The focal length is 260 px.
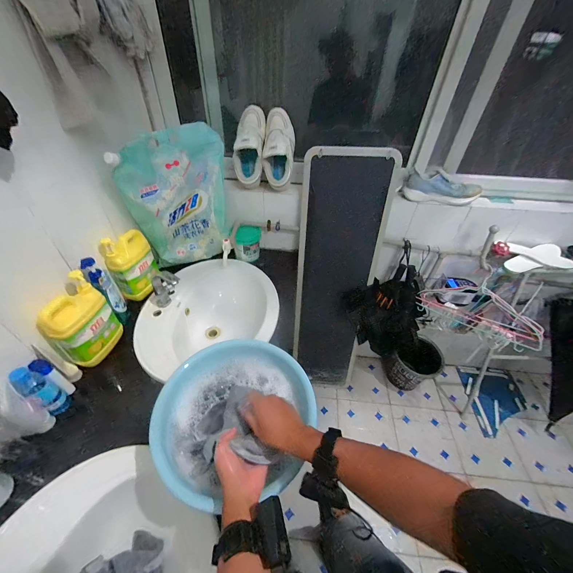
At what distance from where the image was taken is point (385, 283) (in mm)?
1206

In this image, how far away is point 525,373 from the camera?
4.889 ft

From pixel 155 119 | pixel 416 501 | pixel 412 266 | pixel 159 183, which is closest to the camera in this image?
pixel 416 501

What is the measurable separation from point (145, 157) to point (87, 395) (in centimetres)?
70.7

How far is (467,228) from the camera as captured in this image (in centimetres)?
104.9

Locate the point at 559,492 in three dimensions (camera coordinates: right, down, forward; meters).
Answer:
(1.198, 0.904, 1.138)

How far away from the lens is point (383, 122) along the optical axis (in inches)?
38.88

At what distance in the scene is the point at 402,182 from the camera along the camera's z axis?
97.6 cm

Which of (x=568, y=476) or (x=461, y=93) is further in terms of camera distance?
(x=568, y=476)

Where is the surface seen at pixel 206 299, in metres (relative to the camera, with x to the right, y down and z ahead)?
(-0.310, 0.049, 1.011)

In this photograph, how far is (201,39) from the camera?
2.771ft

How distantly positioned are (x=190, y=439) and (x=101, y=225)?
66.7 centimetres

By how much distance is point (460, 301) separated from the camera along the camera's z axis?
1135 millimetres

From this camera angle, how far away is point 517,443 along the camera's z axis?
129.6 centimetres

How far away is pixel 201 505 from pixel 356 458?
27.6cm

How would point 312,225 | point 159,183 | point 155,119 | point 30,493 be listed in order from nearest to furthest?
point 30,493 < point 159,183 < point 155,119 < point 312,225

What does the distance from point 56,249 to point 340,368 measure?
132.2cm

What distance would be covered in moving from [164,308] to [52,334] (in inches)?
12.32

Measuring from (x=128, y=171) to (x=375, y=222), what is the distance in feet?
2.871

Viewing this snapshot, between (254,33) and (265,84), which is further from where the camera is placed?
(265,84)

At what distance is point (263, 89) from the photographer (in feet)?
3.325

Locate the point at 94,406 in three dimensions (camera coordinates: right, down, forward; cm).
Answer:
(-53.5, 33.3, 72.2)

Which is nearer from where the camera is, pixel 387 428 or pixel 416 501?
pixel 416 501
